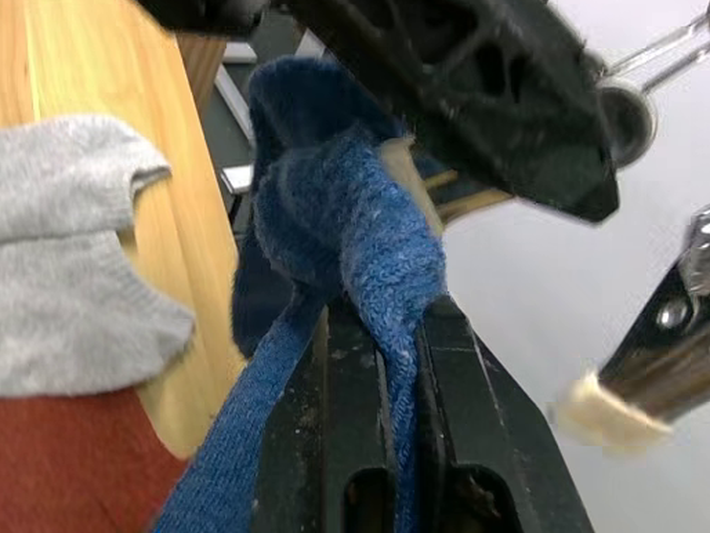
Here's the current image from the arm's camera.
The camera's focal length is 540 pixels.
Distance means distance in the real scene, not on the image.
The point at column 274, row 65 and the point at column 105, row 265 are 19 centimetres apart.
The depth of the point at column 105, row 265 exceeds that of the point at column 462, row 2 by 20 centimetres.
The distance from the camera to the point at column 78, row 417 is 24 centimetres.
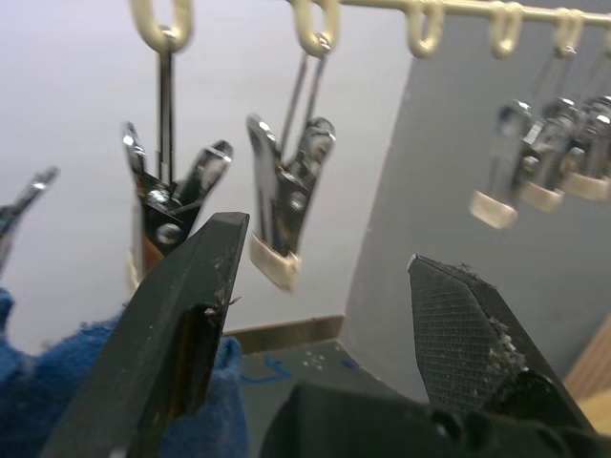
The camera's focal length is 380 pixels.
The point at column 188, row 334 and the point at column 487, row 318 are 6 centimetres apart.
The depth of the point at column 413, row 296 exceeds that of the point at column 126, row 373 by 5 centimetres.
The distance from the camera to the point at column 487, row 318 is 7 centimetres.
